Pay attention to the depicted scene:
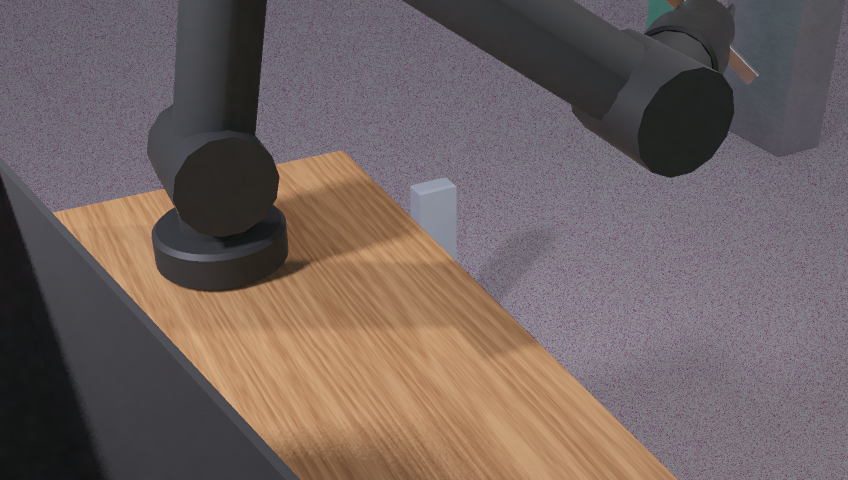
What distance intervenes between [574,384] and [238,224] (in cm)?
30.1

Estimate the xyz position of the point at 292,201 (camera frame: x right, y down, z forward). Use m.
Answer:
(-0.126, -0.037, 1.025)

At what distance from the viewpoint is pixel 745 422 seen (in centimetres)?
179.7

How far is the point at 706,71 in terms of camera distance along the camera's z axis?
77.7cm

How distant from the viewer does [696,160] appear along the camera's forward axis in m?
0.81

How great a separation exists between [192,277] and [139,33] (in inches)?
113.05

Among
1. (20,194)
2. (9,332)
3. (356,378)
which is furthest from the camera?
(356,378)

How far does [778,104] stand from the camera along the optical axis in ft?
8.62

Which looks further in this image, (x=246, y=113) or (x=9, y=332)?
(x=246, y=113)

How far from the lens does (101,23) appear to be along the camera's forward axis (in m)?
3.65

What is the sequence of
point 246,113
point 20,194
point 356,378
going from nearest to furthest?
point 20,194, point 356,378, point 246,113

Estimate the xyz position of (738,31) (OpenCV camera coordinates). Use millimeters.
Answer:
(790, -524, 2694)

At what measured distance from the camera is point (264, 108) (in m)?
2.99

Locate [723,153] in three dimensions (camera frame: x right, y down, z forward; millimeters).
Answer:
(755, -218, 2700)

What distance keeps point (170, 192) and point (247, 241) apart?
0.263 ft

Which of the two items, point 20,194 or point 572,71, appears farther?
point 572,71

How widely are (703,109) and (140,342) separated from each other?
1.584 feet

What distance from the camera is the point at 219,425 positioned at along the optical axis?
1.364ft

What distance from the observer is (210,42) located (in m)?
0.81

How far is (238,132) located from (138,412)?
378 millimetres

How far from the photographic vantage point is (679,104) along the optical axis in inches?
30.73

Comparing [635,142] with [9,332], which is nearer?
[9,332]

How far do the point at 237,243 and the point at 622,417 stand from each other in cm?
108.9
